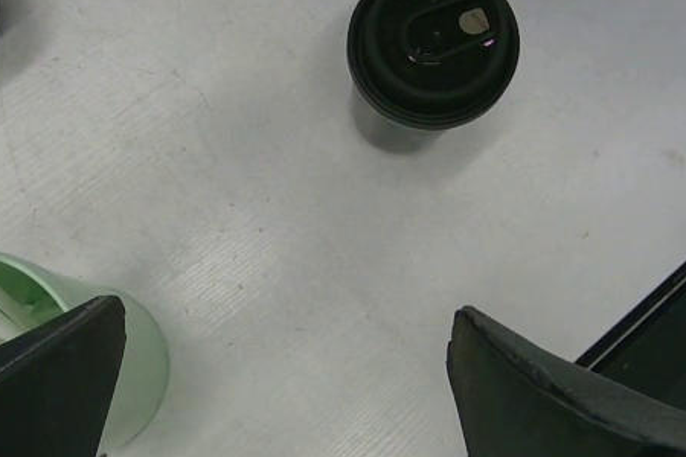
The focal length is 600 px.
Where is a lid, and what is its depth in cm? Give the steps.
Location: (435, 29)
Edges: (348, 45), (519, 45)
Apparent span = 519 - 348 = 171 px
Actual span: about 8.7 cm
Depth = focal length * actual span / apparent span = 600 * 8.7 / 171 = 30.5 cm
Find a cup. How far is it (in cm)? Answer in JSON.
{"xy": [144, 369], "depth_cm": 32.5}
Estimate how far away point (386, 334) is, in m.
0.383
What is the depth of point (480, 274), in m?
0.392
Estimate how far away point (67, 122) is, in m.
0.396
